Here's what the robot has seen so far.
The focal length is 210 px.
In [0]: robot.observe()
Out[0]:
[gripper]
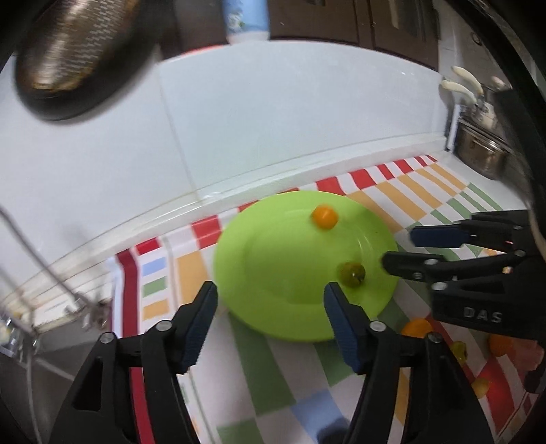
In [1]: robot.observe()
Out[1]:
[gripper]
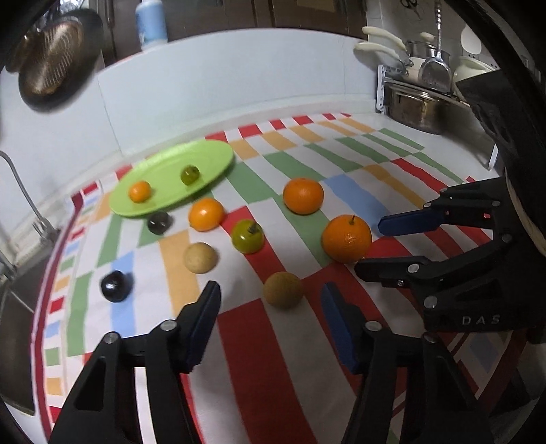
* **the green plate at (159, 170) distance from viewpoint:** 33 cm
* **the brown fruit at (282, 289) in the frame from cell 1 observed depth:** 13 cm
